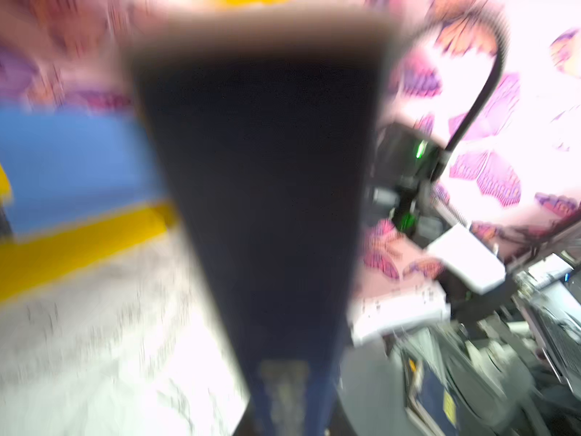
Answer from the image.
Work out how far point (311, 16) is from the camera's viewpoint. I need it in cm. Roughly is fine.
Looks like 5 centimetres.

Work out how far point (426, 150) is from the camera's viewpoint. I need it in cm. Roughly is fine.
Looks like 27 centimetres.

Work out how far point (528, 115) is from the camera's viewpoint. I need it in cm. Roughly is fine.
Looks like 55 centimetres.

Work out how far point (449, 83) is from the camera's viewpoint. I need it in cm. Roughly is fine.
Looks like 59 centimetres.

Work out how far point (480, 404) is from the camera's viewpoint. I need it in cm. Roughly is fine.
Looks like 91 centimetres.

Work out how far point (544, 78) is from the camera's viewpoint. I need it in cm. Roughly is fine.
Looks like 52 centimetres.

